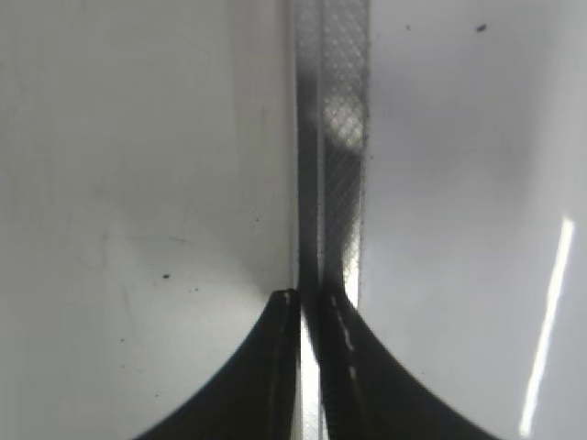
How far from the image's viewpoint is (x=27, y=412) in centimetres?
14.1

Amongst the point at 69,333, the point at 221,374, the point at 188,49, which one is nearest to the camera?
the point at 221,374

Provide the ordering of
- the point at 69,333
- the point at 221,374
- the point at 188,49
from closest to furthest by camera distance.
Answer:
1. the point at 221,374
2. the point at 188,49
3. the point at 69,333

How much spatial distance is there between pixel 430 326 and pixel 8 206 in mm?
125

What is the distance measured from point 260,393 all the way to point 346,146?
6.8 centimetres

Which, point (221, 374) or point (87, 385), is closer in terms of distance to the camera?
point (221, 374)

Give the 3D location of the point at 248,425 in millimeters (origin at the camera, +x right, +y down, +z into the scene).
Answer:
(-6, 31, 63)

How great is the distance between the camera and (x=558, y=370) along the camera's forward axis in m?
0.154

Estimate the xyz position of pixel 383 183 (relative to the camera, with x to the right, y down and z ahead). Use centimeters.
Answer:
(2.5, -0.6, 12.4)

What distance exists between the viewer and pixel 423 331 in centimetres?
14.2

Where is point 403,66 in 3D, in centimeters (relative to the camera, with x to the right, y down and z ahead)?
(2.8, -3.5, 11.4)

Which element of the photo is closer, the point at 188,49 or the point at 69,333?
the point at 188,49

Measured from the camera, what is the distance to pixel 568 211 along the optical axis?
0.132 meters

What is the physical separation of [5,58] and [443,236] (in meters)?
0.121

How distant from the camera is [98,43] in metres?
0.106

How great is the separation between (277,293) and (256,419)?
0.049m

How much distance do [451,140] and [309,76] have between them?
42mm

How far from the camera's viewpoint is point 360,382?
76mm

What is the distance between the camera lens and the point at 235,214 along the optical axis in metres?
0.126

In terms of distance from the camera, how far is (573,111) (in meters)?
0.122

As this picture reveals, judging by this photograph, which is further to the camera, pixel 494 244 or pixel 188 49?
pixel 494 244

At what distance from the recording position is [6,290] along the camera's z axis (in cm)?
12.6

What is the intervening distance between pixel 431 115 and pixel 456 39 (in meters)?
0.019
